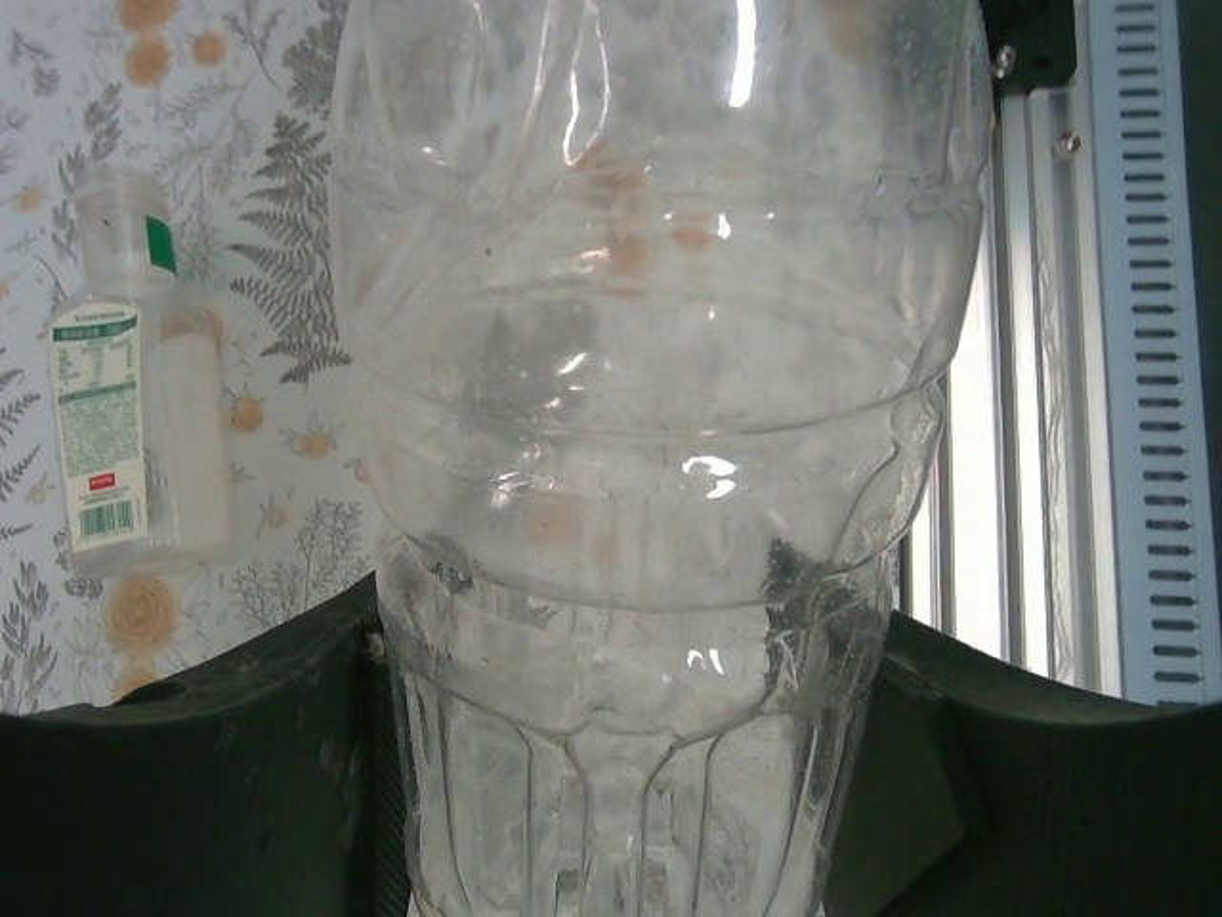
Looking at the picture, what's the actual width of the white-and-green label, in cm?
Answer:
4.0cm.
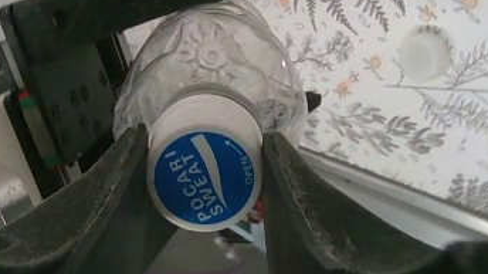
Looking at the picture, what's the actual width of the white bottle cap at (424, 60), in cm?
Answer:
3.6cm.
